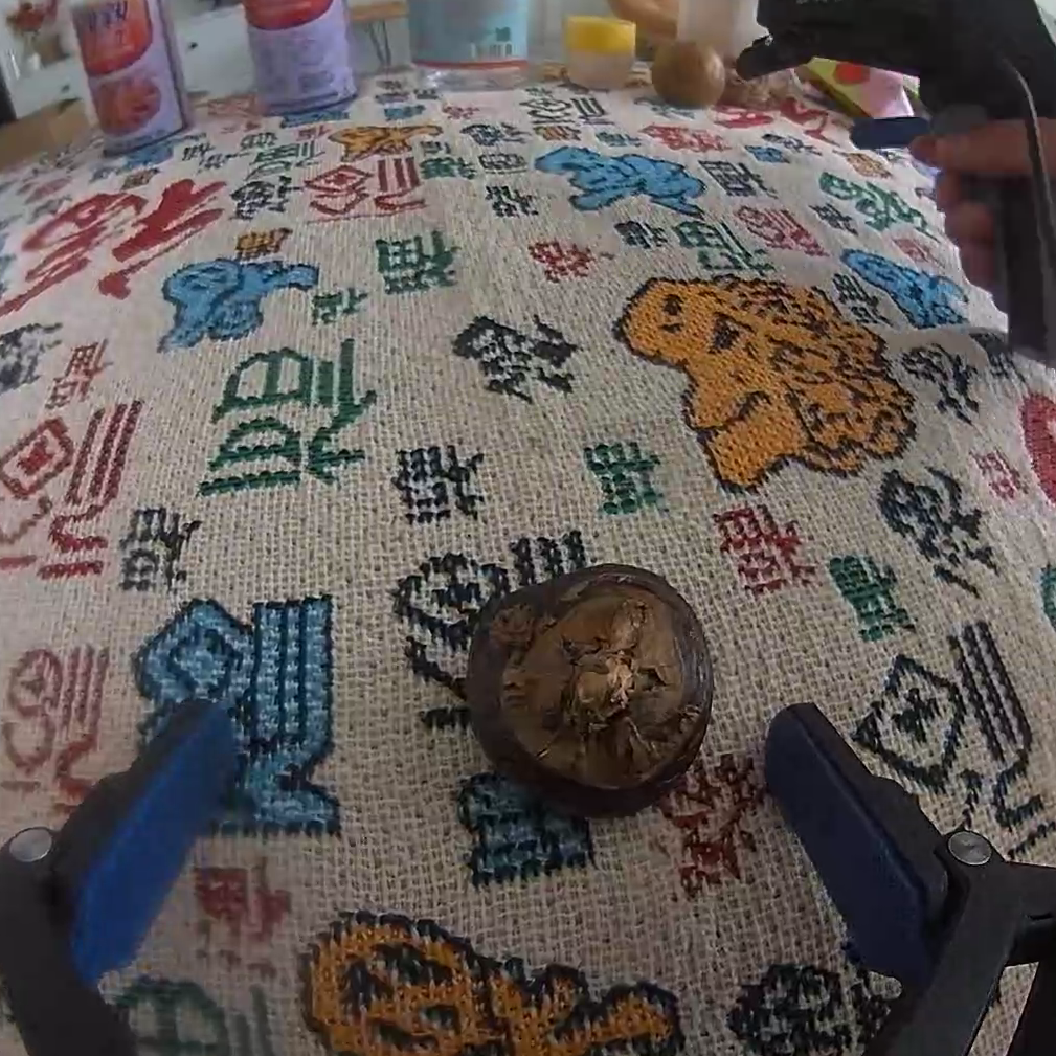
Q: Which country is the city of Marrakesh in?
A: Marrakesh is in Morocco.
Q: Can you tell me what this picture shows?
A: A gripper with blue-padded jaws is poised around a round, dark brown object on a woven cloth covered in colourful characters and animal designs, with cans and containers in the background.
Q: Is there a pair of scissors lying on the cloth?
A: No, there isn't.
Q: Can you see whether the patterned tablecloth @ [397, 335] or the dark brown dried fruit @ [591, 690] is farther from the camera?
A: the patterned tablecloth
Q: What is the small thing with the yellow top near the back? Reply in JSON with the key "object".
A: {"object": "a small container with a yellow lid"}
Q: Does the dark brown dried fruit @ [591, 690] measure wider than 10 cm across? Yes or no?
A: no
